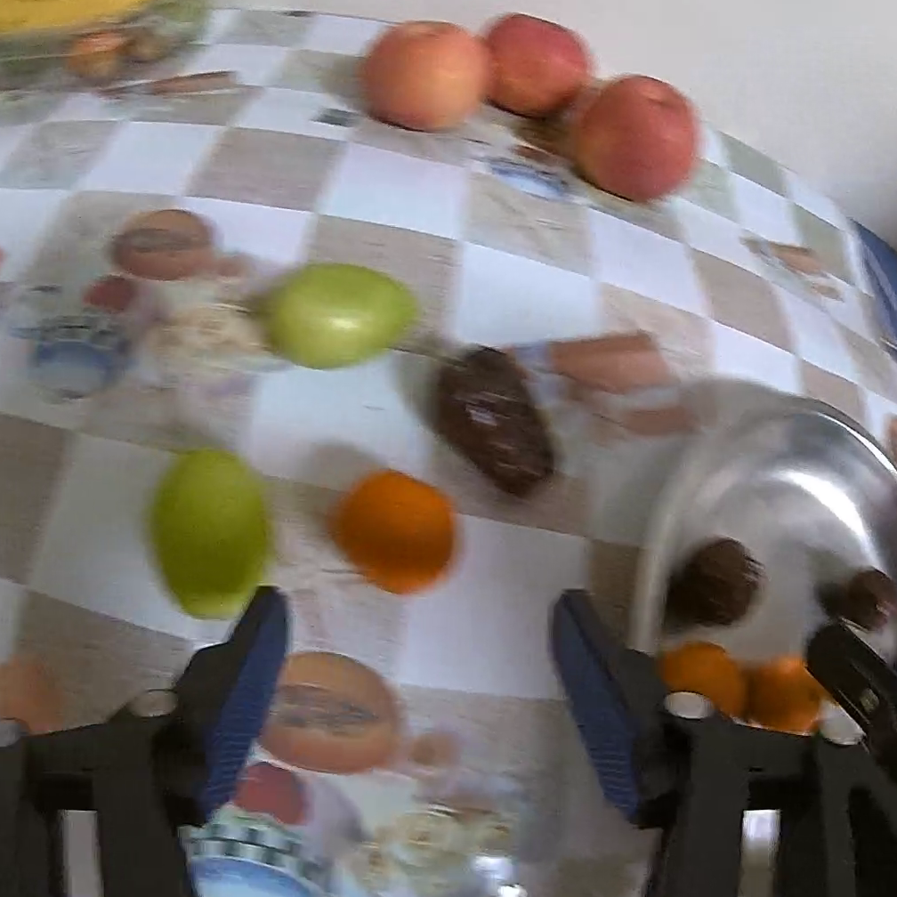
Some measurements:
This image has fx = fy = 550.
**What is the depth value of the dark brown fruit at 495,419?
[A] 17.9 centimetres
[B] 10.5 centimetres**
[A]

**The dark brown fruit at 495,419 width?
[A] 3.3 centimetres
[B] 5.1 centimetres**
[A]

